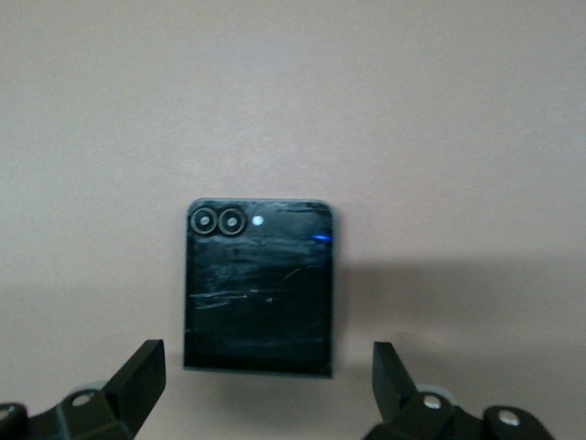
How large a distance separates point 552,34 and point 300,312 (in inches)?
6.89

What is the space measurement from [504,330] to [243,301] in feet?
0.409

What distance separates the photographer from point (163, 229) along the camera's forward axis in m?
0.184

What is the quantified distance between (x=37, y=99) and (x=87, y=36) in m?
0.044

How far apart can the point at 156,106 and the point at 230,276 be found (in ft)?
0.320

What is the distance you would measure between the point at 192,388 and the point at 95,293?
72 millimetres

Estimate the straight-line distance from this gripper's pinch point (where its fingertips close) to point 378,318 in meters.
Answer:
0.054

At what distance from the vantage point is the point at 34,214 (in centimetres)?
19.1

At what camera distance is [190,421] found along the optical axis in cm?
18.3

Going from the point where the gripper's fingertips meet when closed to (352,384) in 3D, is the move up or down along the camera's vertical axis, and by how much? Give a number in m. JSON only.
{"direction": "down", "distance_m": 0.021}

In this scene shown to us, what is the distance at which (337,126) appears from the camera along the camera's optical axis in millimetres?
175

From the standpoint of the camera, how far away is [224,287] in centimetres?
16.5

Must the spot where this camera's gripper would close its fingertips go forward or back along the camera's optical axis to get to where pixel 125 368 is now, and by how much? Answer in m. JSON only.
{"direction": "back", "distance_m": 0.040}

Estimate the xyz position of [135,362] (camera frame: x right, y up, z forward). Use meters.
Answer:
(-0.058, -0.051, 0.128)

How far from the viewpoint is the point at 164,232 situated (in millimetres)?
184

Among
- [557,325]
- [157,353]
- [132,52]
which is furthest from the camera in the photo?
[132,52]

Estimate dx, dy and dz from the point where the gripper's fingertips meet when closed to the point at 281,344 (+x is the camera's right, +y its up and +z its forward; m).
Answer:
(0.004, 0.003, -0.001)

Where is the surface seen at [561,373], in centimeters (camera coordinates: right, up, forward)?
(12.5, -7.1, 16.5)

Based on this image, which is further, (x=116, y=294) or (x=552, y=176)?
(x=116, y=294)

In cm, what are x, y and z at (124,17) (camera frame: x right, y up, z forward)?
(-9.1, 10.8, 18.6)

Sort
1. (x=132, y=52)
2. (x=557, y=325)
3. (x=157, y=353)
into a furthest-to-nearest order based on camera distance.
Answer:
(x=132, y=52) → (x=557, y=325) → (x=157, y=353)

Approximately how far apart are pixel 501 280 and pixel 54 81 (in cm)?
25.2

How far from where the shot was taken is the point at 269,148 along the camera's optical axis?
0.586 ft

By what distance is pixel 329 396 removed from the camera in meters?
0.176

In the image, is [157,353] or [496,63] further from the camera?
[496,63]

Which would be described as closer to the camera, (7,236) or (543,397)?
(543,397)

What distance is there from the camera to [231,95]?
0.592 feet
